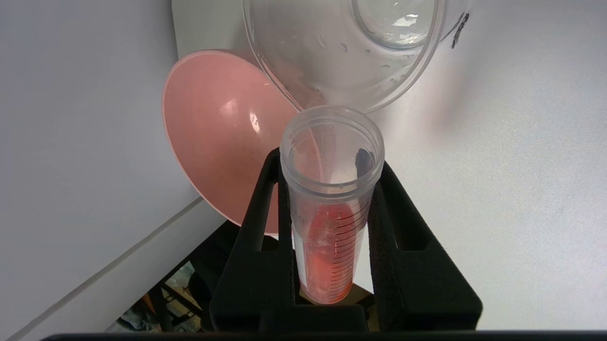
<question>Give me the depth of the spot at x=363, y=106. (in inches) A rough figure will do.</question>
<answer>9 in.</answer>
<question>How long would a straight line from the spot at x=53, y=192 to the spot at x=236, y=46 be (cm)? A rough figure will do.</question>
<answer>20 cm.</answer>
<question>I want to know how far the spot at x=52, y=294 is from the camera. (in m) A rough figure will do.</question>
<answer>0.30 m.</answer>
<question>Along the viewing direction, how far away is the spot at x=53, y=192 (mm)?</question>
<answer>259 mm.</answer>
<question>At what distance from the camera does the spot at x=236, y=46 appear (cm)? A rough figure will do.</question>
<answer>27 cm.</answer>
